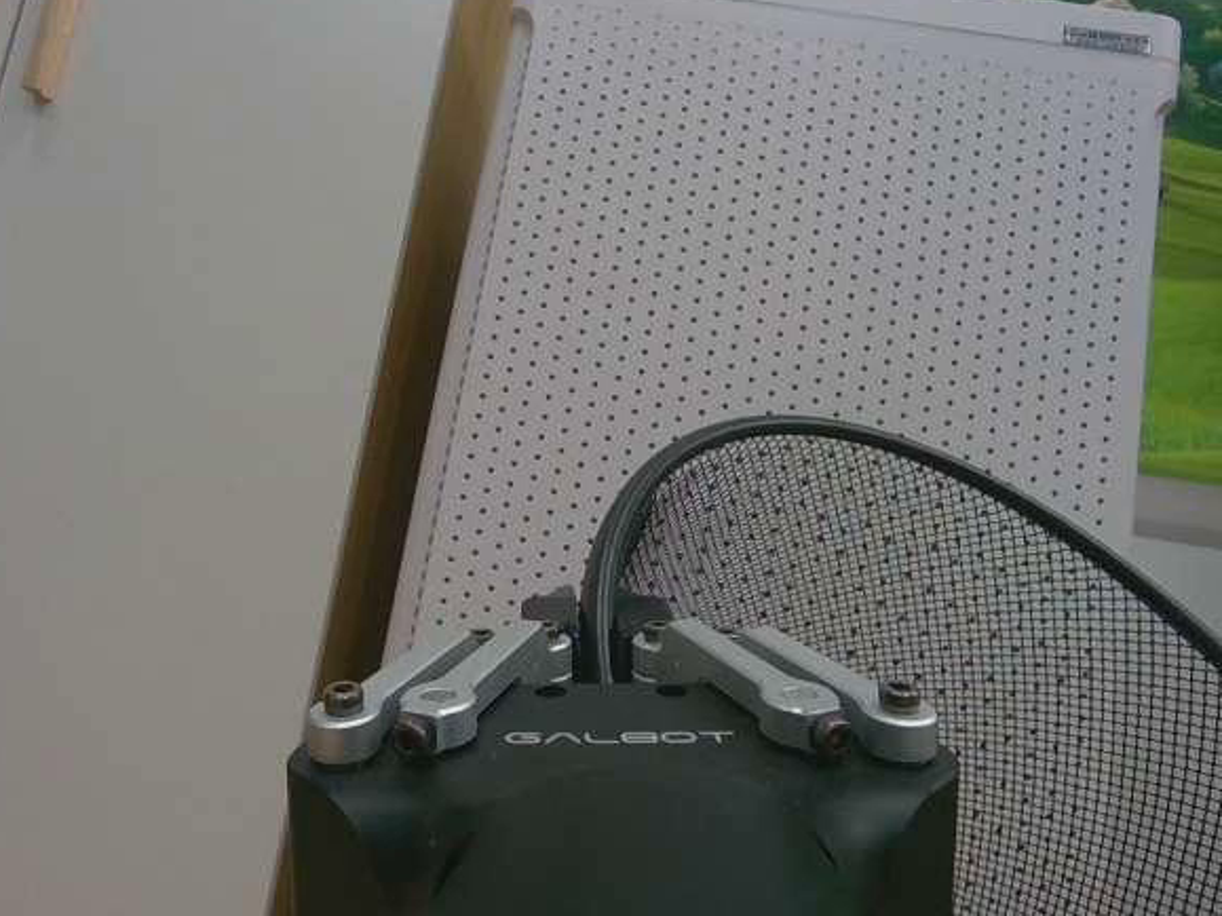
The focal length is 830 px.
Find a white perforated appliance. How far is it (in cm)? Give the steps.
Location: (784, 188)
Endpoints: (458, 291), (1143, 379)
Size in the image = sqrt((1143 - 458)^2 + (379 - 291)^2) = 691 px
True size ≈ 50.9 cm
Distance from the camera = focal length * true size / size in the image = 830 * 50.9 / 691 = 61.1 cm
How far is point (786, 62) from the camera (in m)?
0.66
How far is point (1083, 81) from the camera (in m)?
0.65
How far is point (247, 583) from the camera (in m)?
0.60
